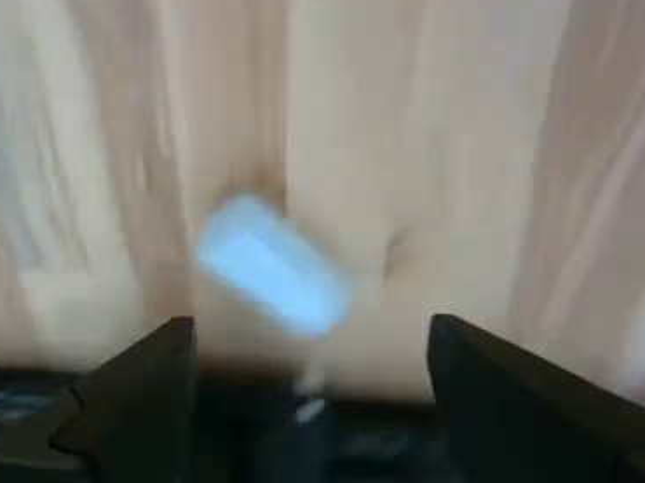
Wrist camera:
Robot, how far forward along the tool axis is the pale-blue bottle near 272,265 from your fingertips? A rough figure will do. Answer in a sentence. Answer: Projected onto the approach axis, the distance from the fingertips to the pale-blue bottle near 272,265 comes to 12 cm.
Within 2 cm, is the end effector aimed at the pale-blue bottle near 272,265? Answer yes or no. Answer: no
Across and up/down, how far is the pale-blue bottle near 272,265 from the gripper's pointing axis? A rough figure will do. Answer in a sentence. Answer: To center the pale-blue bottle near 272,265 on the tool axis, the gripper moves 1 cm to the left and 3 cm down.
